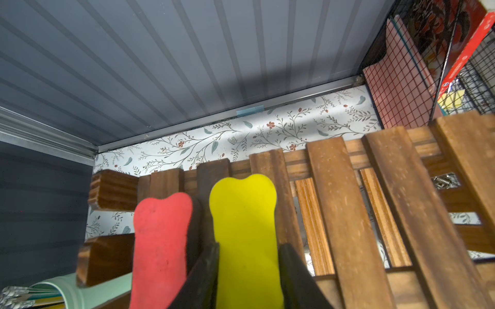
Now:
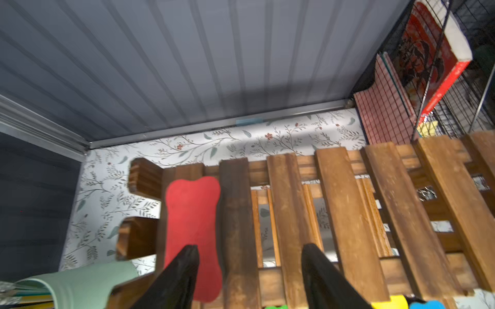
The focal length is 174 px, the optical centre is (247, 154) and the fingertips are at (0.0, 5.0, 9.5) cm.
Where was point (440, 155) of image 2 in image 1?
[468, 138]
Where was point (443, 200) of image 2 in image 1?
[472, 195]
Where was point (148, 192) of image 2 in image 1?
[117, 206]
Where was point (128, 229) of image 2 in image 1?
[88, 253]
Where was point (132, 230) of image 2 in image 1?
[94, 253]
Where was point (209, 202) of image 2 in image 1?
[179, 222]
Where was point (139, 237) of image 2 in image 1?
[107, 258]
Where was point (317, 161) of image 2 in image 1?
[308, 157]
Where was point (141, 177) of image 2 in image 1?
[105, 192]
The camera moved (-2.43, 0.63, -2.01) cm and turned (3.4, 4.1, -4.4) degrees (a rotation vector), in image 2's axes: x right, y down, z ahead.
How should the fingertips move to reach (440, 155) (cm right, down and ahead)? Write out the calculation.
Same point in image 1: (468, 138)
Lens distortion: small
Corrected for the turn = (468, 138) rotated by (-3.4, -4.1, 4.4) degrees = (438, 164)
Parallax in y = 164 - 155 = 9 px, too small to triangulate
Depth ≈ 13.5 cm
Right of the camera = (x - centre x) × depth / focal length = (440 - 247) × 13.5 / 174 = 15.0 cm
Down from the camera = (y - centre y) × depth / focal length = (155 - 154) × 13.5 / 174 = 0.1 cm
Offset = (right, down, depth) - fingertips = (15.0, 0.1, 13.5) - (0.0, 5.0, 9.5) = (15.0, -4.9, 4.0) cm
Between the fingers? no
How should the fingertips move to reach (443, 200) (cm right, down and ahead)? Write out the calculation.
Same point in image 1: (472, 195)
Lens distortion: small
Corrected for the turn = (472, 195) rotated by (-3.4, -4.1, 4.4) degrees = (441, 218)
Parallax in y = 218 - 200 = 18 px
Pixels from centre = 218 - 154 = 64 px
Depth = (focal length × move down - pixels from centre × move ahead) / parallax = (174 × 0.63 - 64 × (-2.01)) / 18 = (109.62 - (-128.64)) / 18 = 238.26 / 18 = 13.2 cm
Right of the camera ≈ 15.0 cm
Down from the camera ≈ 3.4 cm
Offset = (right, down, depth) - fingertips = (15.0, 3.4, 13.2) - (0.0, 5.0, 9.5) = (15.0, -1.6, 3.7) cm
Between the fingers? no
